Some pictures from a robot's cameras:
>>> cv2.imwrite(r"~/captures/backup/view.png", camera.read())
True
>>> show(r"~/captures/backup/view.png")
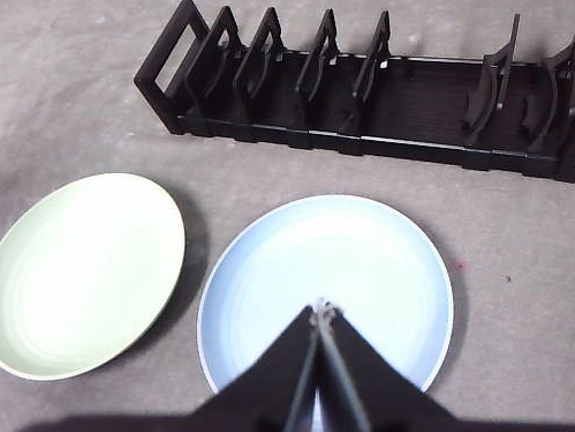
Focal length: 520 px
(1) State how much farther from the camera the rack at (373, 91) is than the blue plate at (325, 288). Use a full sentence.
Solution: The depth of the rack at (373, 91) exceeds that of the blue plate at (325, 288) by 8.5 cm.
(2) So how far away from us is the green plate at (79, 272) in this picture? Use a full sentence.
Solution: From the viewpoint of this photo, the green plate at (79, 272) is 51.0 cm away.
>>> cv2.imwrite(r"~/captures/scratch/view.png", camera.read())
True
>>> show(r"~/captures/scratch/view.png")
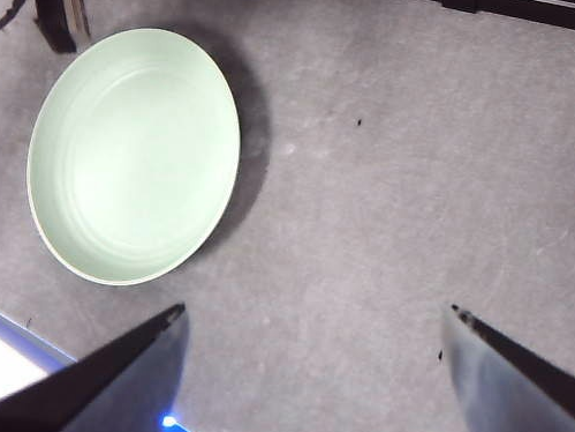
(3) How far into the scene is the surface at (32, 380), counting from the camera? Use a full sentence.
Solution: The camera is separated from the surface at (32, 380) by 46.2 cm.
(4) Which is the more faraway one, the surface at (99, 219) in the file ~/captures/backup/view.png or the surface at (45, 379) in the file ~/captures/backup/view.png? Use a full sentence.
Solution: Checking the surface at (99, 219) in the file ~/captures/backup/view.png against the surface at (45, 379) in the file ~/captures/backup/view.png, the farther from the camera turns out to be the surface at (99, 219) in the file ~/captures/backup/view.png.
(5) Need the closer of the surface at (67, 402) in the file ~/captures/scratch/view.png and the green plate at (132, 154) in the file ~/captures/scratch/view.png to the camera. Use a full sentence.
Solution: Checking the surface at (67, 402) in the file ~/captures/scratch/view.png against the green plate at (132, 154) in the file ~/captures/scratch/view.png, the one with less depth is the surface at (67, 402) in the file ~/captures/scratch/view.png.
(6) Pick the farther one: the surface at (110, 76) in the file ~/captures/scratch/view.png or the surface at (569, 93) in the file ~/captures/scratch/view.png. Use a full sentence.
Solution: Of the two, the surface at (110, 76) in the file ~/captures/scratch/view.png and the surface at (569, 93) in the file ~/captures/scratch/view.png, the farther is the surface at (110, 76) in the file ~/captures/scratch/view.png.
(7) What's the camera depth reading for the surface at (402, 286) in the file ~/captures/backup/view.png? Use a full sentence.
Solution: Judging by eye, the surface at (402, 286) in the file ~/captures/backup/view.png is 41.5 cm from the camera.
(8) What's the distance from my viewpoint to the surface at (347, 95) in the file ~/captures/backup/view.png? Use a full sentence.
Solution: The camera's distance to the surface at (347, 95) in the file ~/captures/backup/view.png comes out to 52.0 cm.
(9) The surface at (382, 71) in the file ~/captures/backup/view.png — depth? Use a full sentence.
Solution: Along the camera's viewing axis, the surface at (382, 71) in the file ~/captures/backup/view.png is 52.3 cm out.
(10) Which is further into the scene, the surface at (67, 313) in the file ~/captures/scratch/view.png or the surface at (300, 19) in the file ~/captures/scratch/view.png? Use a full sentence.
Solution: Of the surface at (67, 313) in the file ~/captures/scratch/view.png and the surface at (300, 19) in the file ~/captures/scratch/view.png, the one sitting further away is the surface at (67, 313) in the file ~/captures/scratch/view.png.
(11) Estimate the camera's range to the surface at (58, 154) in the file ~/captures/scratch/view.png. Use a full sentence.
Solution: Looking through the camera, the surface at (58, 154) in the file ~/captures/scratch/view.png is about 45.5 cm away.
